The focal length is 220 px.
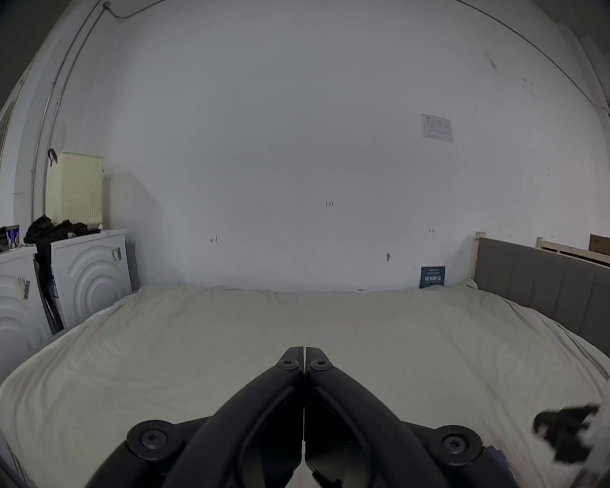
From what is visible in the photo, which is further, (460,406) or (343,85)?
(343,85)

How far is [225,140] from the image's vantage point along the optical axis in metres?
1.101

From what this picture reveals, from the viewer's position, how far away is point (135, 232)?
1.185 m

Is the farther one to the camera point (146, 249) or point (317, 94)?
point (146, 249)

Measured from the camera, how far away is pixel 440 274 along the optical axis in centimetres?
117.1

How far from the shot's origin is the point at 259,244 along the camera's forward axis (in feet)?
3.853

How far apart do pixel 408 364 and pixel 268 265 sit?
0.868 m

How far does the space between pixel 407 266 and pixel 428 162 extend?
0.620 meters

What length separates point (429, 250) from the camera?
1156mm

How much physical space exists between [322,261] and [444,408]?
0.916m

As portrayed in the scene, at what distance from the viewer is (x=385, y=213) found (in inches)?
44.76

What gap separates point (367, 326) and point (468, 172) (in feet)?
3.750

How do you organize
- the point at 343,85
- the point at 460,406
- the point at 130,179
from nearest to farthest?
the point at 460,406, the point at 343,85, the point at 130,179

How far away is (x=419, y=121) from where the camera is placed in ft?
3.464

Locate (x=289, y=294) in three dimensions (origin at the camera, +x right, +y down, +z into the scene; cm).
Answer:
(-7.7, 25.0, 106.6)

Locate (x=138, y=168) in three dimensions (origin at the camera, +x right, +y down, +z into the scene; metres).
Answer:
(-1.094, -0.508, 1.129)

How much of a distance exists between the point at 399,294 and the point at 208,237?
107.9cm

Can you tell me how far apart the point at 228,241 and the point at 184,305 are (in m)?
0.443

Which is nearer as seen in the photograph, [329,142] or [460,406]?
[460,406]

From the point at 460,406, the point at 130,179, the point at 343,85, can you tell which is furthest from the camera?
the point at 130,179

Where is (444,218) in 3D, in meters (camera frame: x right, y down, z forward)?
(0.821, -0.158, 1.129)

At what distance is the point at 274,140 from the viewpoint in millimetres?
1099

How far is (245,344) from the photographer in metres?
0.617
